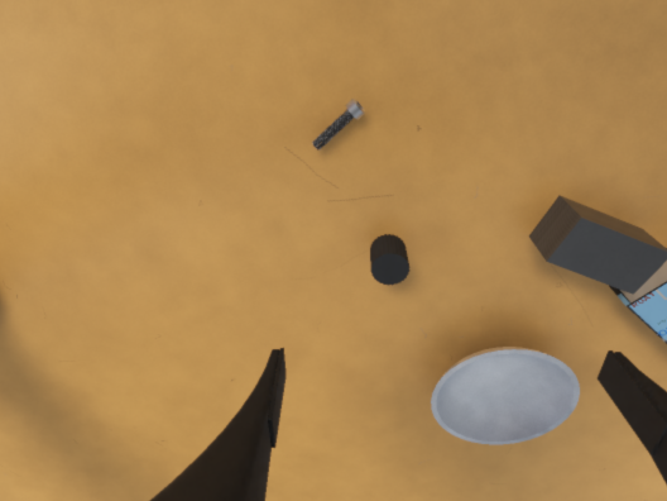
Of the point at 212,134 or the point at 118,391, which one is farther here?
the point at 118,391

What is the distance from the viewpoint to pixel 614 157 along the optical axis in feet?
0.587

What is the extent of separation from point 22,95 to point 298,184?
4.91 inches

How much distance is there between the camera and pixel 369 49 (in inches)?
6.33

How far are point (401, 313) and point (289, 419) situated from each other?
11.6 centimetres

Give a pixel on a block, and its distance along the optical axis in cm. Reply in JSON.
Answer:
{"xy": [598, 246], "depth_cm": 17.7}

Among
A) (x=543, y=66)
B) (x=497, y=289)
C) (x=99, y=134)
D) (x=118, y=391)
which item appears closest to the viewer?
(x=543, y=66)

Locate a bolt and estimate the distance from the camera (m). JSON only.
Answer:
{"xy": [340, 123], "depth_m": 0.171}

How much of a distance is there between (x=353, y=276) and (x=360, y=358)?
0.060 m

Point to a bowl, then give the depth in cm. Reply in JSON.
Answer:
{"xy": [504, 396], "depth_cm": 25.4}

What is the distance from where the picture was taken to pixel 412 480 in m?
0.312

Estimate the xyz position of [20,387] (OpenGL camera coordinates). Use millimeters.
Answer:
(-212, -93, -279)

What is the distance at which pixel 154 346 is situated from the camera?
0.827 ft

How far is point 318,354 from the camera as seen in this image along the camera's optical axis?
9.80 inches

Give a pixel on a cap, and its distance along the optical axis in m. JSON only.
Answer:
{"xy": [389, 259], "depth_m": 0.190}

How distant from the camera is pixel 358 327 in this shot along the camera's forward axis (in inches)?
9.29

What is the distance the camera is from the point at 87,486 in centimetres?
34.2

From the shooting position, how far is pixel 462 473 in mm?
304

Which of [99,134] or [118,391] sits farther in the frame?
[118,391]

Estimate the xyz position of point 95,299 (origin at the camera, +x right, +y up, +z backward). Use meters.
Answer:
(-0.135, -0.028, -0.235)

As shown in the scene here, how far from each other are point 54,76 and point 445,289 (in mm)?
204
